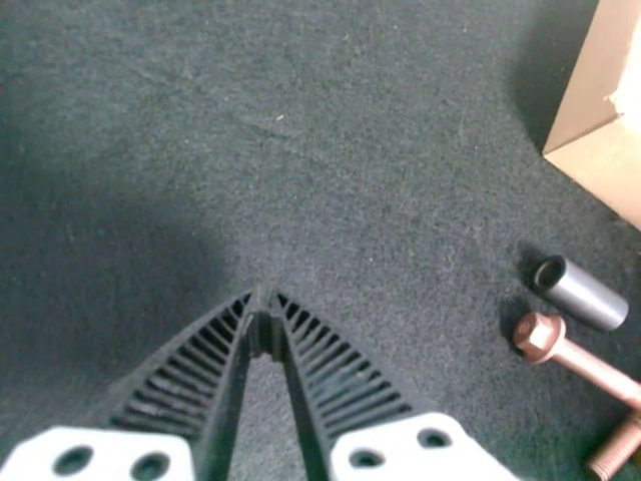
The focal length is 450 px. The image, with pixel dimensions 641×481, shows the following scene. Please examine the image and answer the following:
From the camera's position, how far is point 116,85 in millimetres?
149

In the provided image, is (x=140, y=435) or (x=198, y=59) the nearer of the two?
(x=140, y=435)

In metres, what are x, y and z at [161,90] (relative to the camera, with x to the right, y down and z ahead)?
(-0.050, -0.048, 0.154)

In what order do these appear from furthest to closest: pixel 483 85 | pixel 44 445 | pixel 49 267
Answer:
pixel 483 85 > pixel 49 267 > pixel 44 445

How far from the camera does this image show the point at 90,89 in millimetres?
145

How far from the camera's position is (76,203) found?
0.135 metres

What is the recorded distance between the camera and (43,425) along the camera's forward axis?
0.121 metres

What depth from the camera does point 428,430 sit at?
7.9cm

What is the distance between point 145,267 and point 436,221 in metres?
0.106

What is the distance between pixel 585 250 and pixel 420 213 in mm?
78

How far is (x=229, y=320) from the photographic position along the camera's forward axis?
0.113 meters

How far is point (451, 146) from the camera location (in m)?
0.187

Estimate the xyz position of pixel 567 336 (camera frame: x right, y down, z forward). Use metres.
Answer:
(0.101, 0.040, 0.179)

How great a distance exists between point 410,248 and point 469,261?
0.083 ft

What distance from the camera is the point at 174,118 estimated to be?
0.501ft

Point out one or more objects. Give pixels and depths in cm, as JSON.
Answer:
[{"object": "sleeve", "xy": [582, 292], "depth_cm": 16.9}]

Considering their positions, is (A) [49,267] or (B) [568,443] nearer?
(A) [49,267]

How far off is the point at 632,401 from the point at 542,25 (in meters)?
0.174
